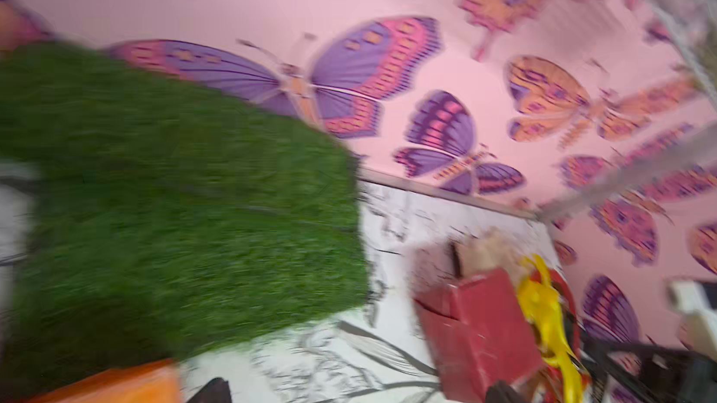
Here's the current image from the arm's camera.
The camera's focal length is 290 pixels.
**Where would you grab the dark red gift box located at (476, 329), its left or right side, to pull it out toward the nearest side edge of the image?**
Right.

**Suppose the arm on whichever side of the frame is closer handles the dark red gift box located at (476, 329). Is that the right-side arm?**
Yes.

